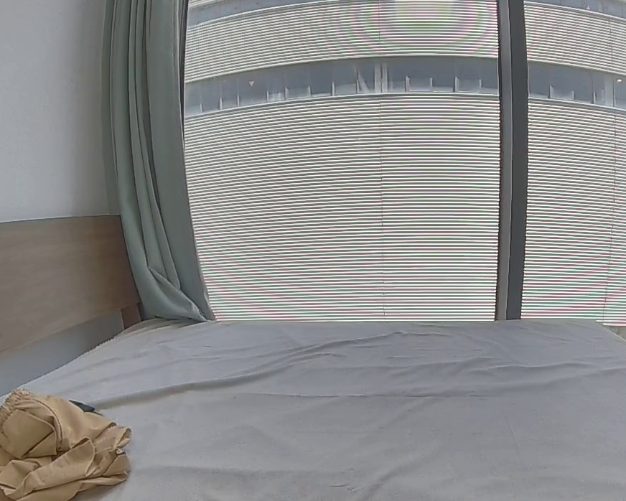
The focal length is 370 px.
Depth estimate for the surface at <354, 494>, please. Report lengths in feet. Reply in plain English.
=> The surface at <354, 494> appears at a camera distance of 1.4 feet.
Is the surface at <202, 230> farther from the camera than the surface at <311, 382>? True or false?
=> True.
I need to know which is nearer the camera, the surface at <396, 395> or the surface at <142, 272>. Reply in plain English.
=> Weighing the surface at <396, 395> against the surface at <142, 272> for camera distance, the nearer is the surface at <396, 395>.
